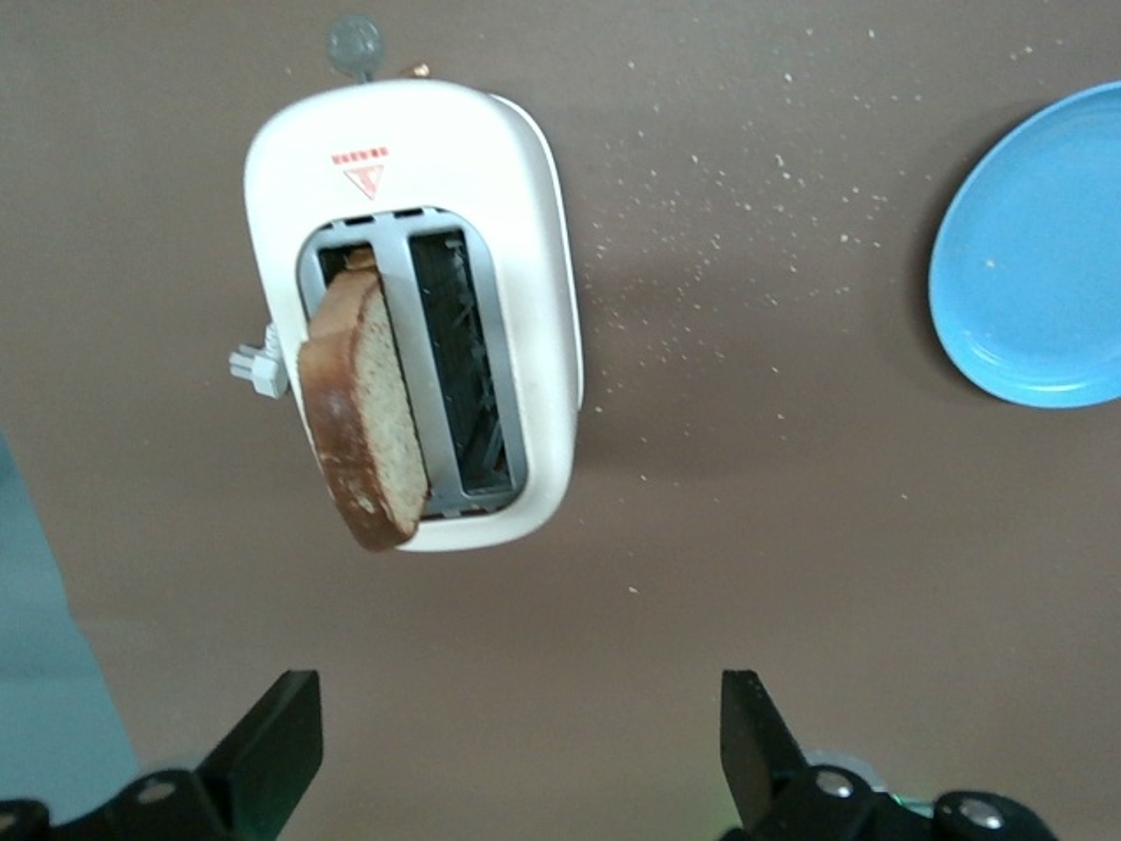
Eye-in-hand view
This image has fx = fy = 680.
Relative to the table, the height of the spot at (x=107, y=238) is 0.000 metres.
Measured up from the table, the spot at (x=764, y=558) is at 0.000 metres.
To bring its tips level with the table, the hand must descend 0.335 metres.
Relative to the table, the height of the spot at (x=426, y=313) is 0.157 metres.
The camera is 0.463 metres above the table.
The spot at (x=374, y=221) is 0.160 metres above the table.
